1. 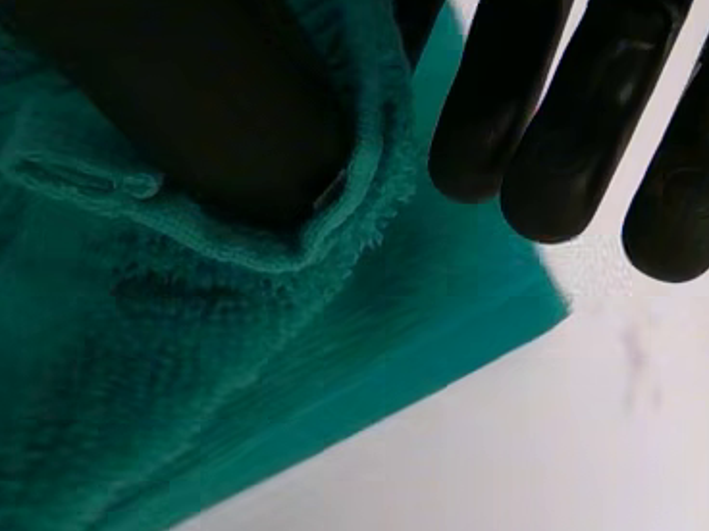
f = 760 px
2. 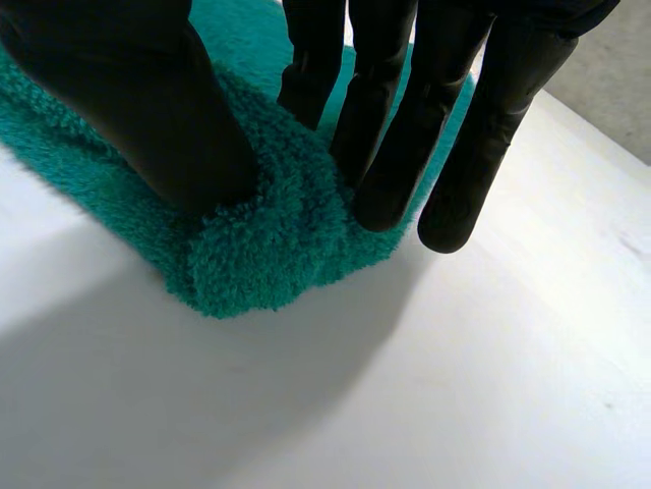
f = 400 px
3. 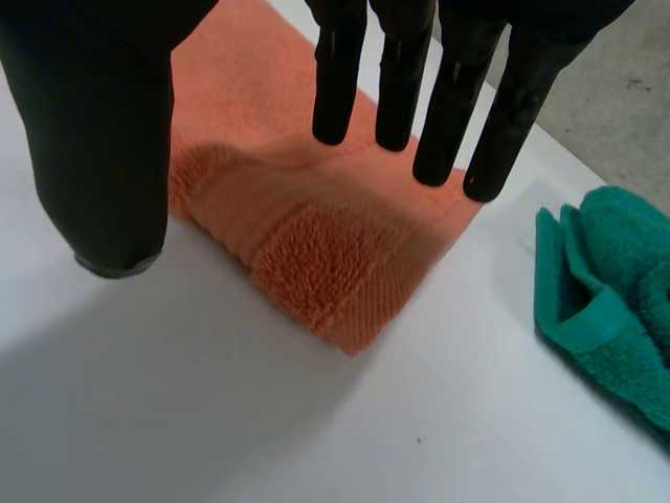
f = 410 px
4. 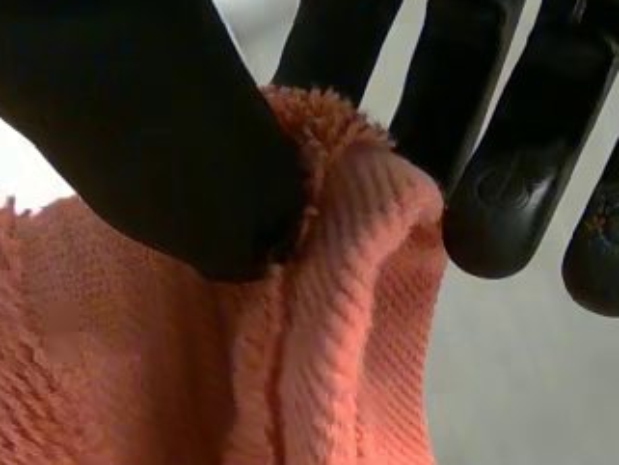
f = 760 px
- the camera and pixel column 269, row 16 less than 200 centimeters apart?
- Yes.
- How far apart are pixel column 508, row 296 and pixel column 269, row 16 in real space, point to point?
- 46.2 centimeters.
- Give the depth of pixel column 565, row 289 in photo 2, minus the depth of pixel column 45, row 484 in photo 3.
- 12.5 centimeters.
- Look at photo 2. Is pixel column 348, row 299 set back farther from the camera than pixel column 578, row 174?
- No.
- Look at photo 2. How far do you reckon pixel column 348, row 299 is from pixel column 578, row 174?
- 33.7 centimeters.
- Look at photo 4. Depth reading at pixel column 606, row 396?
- 59.0 centimeters.
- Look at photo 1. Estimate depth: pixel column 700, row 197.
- 10.6 centimeters.
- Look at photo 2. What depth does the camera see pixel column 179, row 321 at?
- 10.7 centimeters.
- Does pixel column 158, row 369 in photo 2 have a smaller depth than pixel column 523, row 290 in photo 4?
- Yes.
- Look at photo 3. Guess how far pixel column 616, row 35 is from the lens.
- 50.9 centimeters.
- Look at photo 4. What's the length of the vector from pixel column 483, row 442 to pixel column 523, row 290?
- 14.0 centimeters.
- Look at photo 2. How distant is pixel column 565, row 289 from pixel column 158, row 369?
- 20.4 centimeters.
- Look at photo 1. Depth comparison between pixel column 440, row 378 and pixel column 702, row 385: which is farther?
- Pixel column 702, row 385.
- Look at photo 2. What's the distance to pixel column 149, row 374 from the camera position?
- 9.6 centimeters.
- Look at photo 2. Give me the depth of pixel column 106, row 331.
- 9.8 centimeters.
